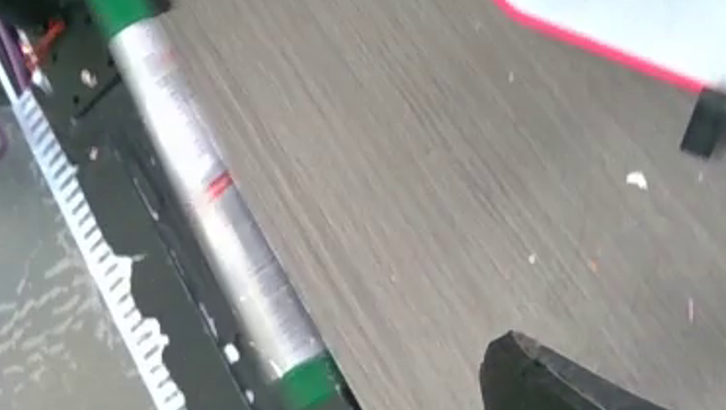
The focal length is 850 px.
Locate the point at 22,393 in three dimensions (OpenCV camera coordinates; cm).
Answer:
(-25.6, 14.2, 60.3)

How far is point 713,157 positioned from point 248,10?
0.28 metres

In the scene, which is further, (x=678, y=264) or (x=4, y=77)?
(x=4, y=77)

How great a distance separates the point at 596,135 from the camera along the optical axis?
0.44 meters

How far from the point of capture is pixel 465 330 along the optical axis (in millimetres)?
460

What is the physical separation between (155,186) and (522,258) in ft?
0.82

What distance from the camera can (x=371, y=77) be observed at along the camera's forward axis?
0.49 meters

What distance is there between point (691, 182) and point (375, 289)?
17.1 centimetres

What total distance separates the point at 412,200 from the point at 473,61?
3.19 inches

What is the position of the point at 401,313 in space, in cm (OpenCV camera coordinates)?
(2.0, 6.1, 47.7)

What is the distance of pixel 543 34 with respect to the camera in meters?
0.45

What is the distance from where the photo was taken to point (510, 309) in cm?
45.0

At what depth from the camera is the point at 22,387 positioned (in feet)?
1.98

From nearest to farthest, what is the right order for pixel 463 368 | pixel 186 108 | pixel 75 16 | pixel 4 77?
pixel 186 108, pixel 463 368, pixel 75 16, pixel 4 77

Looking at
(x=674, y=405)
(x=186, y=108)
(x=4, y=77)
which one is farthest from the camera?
(x=4, y=77)

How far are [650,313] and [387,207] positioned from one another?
147 millimetres

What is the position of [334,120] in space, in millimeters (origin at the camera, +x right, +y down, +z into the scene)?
(-18, -50, 503)

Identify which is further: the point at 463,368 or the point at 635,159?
the point at 463,368

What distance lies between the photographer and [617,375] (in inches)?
16.72

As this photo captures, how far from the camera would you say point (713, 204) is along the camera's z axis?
1.350 feet

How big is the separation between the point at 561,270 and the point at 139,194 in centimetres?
28.2

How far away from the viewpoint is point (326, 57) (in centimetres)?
50.7

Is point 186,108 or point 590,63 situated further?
point 590,63
